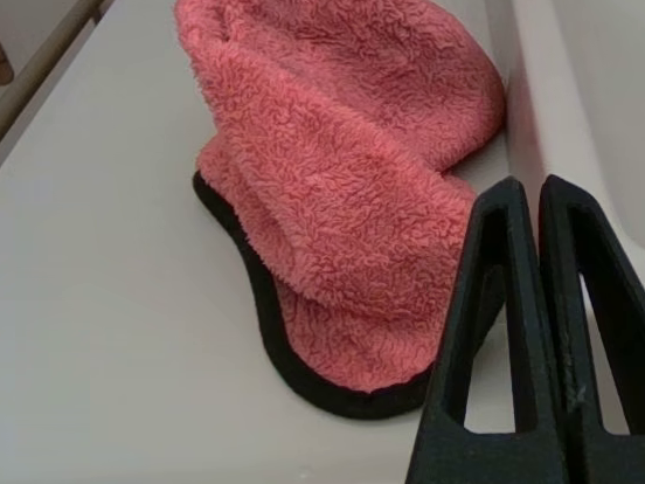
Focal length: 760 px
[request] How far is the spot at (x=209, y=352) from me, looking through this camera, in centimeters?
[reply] 25.0 cm.
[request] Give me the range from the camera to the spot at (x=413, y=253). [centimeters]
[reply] 19.9 cm.
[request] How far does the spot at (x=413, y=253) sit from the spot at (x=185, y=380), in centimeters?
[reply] Straight line: 8.8 cm.
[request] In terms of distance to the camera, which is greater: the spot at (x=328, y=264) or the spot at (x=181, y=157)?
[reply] Probably the spot at (x=181, y=157).
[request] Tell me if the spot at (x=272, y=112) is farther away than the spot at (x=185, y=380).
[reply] no
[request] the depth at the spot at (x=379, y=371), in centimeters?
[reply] It's 21.6 cm away.
